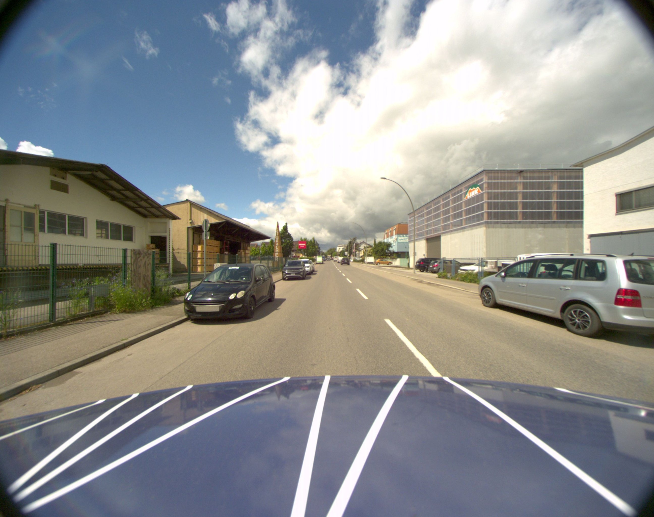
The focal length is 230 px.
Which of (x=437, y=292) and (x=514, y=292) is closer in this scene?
(x=514, y=292)

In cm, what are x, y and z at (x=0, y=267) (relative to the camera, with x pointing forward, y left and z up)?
(1074, 1531, -33)

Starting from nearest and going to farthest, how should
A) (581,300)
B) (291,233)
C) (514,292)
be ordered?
(581,300) → (514,292) → (291,233)

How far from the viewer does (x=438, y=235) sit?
3991 cm

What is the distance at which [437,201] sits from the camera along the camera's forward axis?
133 feet

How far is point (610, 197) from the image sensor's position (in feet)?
54.6

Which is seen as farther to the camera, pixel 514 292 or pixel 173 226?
pixel 173 226

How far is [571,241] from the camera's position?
2781cm

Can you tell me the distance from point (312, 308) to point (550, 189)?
42.2 meters

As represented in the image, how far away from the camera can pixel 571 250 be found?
91.2 feet

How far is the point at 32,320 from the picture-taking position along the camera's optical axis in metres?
5.63

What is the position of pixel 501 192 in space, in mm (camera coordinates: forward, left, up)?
(30744, -23189, 9122)

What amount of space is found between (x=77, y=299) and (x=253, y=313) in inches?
160

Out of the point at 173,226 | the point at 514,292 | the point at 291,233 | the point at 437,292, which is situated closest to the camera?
the point at 514,292

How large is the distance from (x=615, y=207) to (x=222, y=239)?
1383 inches

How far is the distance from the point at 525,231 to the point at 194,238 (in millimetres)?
37973

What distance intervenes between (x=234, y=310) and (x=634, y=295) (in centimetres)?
769

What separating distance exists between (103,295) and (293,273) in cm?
1153

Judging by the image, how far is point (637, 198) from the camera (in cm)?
1560

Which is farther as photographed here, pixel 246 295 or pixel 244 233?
pixel 244 233

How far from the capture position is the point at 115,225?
16.5m

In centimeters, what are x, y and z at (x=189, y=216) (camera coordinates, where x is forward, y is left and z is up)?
(2423, 1464, 469)

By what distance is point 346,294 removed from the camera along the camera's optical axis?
1101cm
